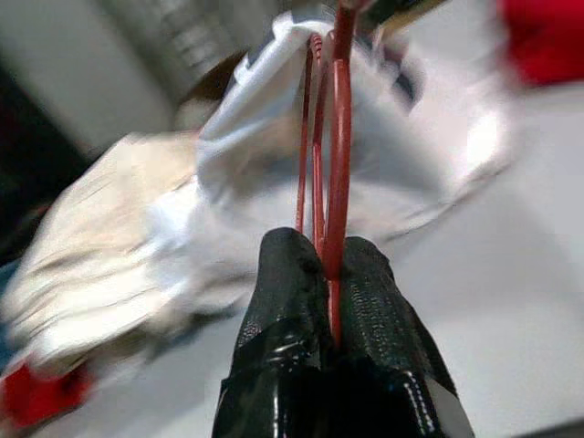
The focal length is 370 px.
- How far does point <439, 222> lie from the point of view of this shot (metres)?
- Point <439, 222> sits about 0.246 m away.
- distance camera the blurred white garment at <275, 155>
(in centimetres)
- It's about 25.1 cm away.
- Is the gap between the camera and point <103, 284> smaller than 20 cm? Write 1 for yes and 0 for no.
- 0
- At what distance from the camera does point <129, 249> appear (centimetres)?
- About 33.3 cm from the camera.
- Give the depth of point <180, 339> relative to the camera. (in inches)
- It's roughly 11.9 in from the lens.
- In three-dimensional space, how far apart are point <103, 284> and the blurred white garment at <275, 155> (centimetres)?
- Just about 17.5 cm.
